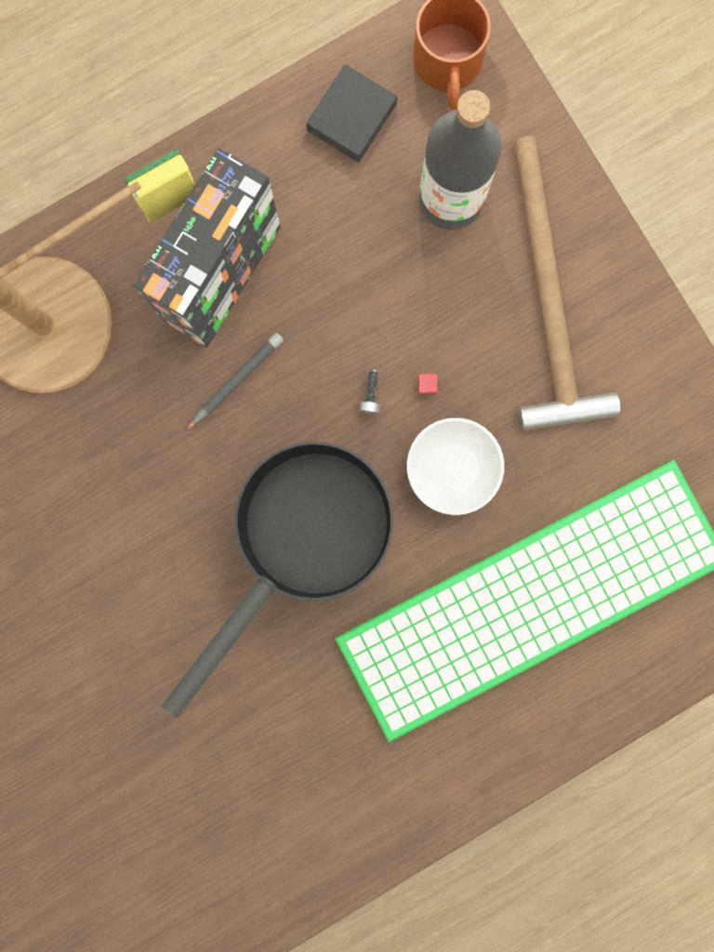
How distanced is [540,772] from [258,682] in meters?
0.333

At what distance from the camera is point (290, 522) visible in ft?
4.798

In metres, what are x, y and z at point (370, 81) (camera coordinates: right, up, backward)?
(0.015, 0.452, -1.473)

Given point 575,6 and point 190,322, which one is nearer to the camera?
point 190,322

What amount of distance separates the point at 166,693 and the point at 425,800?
316mm

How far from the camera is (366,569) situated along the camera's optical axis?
4.785 ft

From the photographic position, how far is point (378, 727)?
1451 mm

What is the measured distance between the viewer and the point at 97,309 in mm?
1469

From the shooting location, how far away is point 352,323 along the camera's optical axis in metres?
1.481

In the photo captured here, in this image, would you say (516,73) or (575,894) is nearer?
(516,73)

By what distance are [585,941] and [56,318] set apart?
1.543 meters

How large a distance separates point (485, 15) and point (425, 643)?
0.699 meters

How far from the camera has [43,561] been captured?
146.5 cm

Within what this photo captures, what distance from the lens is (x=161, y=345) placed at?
1.481m

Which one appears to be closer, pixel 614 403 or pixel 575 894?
pixel 614 403

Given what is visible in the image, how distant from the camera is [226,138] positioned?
4.909 ft

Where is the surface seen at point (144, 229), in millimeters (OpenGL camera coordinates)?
(-246, 286, -1490)
